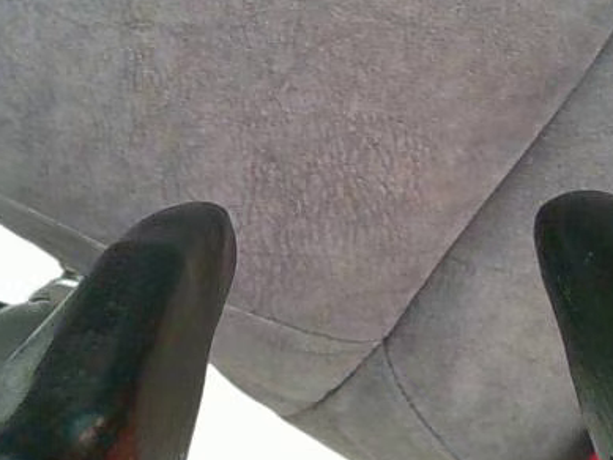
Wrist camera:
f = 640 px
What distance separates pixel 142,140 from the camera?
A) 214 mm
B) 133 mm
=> A
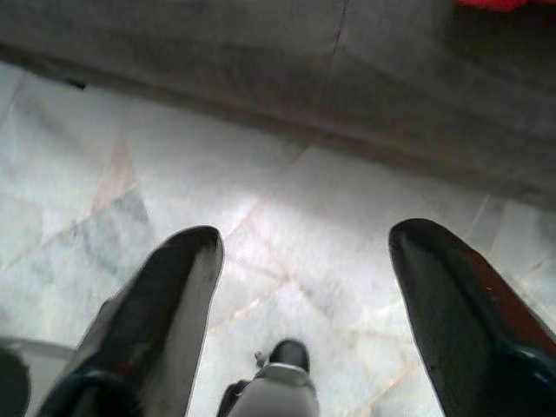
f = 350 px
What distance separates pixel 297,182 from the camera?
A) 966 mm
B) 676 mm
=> B
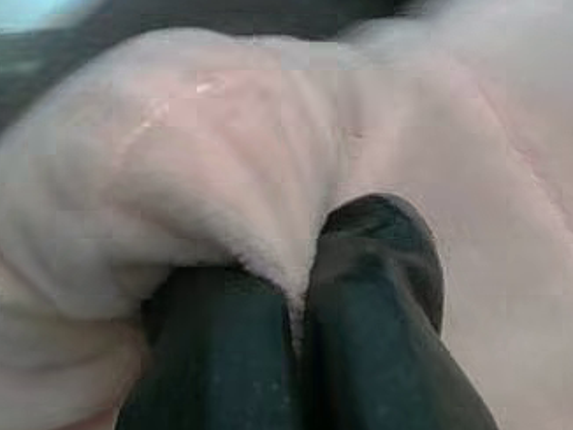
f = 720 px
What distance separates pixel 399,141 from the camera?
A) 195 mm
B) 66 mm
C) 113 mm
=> C
